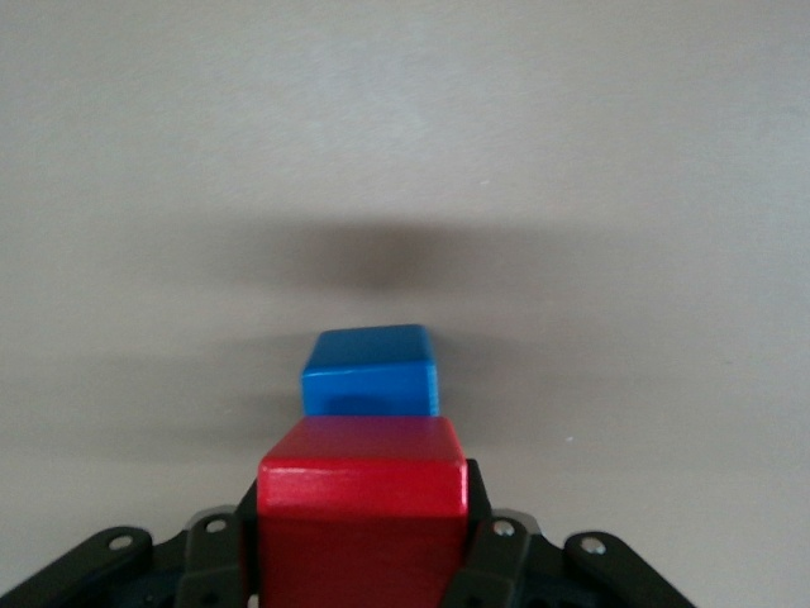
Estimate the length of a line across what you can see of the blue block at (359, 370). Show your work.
Real size: about 4.9 cm
Edges: (303, 370), (436, 370)
Apparent size = 436 - 303 = 133 px
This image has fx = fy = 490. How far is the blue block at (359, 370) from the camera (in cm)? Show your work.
Distance = focal length * real size / apparent size = 490 * 4.9 / 133 = 18.1 cm
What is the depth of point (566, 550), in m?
0.107
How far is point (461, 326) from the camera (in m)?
0.226
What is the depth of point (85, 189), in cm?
20.5
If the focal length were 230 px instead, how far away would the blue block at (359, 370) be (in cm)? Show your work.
Distance = focal length * real size / apparent size = 230 * 4.9 / 133 = 8.5 cm
